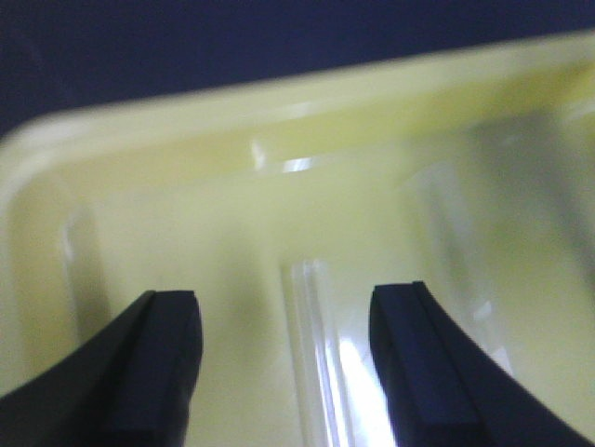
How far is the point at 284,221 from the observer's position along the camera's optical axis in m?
0.21

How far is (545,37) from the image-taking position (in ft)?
0.86

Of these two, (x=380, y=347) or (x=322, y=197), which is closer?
(x=380, y=347)

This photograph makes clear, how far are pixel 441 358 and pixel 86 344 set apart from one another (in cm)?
6.3

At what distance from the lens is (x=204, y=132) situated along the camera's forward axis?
179mm

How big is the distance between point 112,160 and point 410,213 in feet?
0.45

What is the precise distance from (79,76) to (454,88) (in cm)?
17.0

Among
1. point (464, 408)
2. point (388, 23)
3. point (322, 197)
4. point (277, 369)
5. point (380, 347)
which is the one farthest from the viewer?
point (388, 23)

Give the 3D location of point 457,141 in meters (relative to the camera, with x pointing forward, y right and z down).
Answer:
(0.238, 0.088, -0.033)

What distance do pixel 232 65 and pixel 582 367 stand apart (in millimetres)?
224

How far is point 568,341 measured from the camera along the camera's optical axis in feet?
0.74

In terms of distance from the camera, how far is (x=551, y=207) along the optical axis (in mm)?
240

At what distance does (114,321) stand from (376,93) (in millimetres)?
148

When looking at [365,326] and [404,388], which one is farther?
[365,326]

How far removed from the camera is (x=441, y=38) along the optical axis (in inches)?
9.89

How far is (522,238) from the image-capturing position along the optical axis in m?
0.23

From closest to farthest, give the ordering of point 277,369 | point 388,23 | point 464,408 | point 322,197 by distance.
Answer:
1. point 464,408
2. point 277,369
3. point 322,197
4. point 388,23

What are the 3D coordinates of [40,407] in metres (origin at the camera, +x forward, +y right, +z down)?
(0.065, -0.035, 0.028)

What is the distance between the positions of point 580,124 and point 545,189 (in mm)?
49

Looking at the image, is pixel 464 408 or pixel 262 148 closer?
pixel 464 408

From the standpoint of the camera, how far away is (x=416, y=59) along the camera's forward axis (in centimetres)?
24.1

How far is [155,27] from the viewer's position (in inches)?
8.78

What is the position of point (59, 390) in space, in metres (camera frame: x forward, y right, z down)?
(0.070, -0.034, 0.028)
